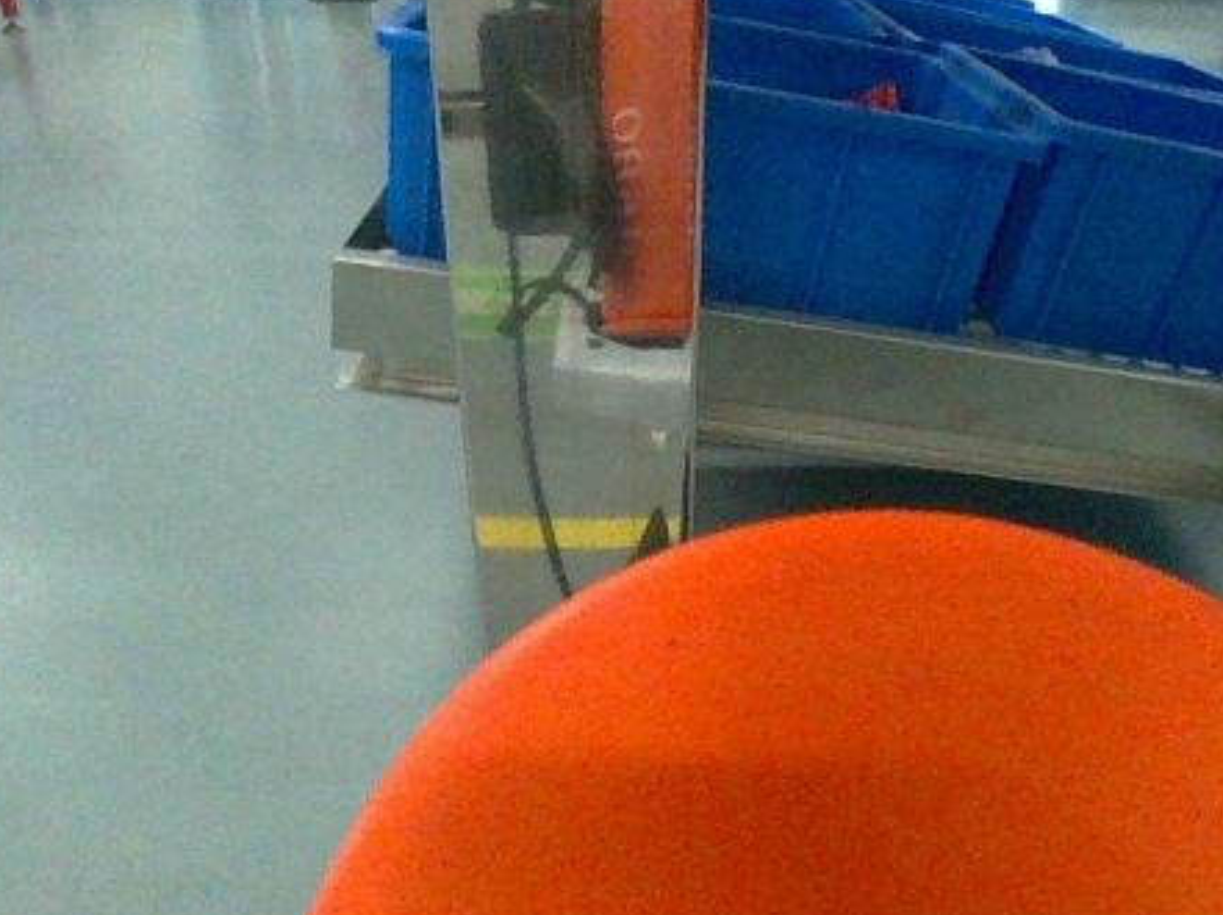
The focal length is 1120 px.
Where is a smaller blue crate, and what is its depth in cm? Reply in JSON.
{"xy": [411, 198], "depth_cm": 82.9}
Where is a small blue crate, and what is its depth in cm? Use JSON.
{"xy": [849, 212], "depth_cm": 82.6}
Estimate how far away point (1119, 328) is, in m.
0.898
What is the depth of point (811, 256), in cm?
84.4
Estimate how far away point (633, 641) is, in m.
0.081
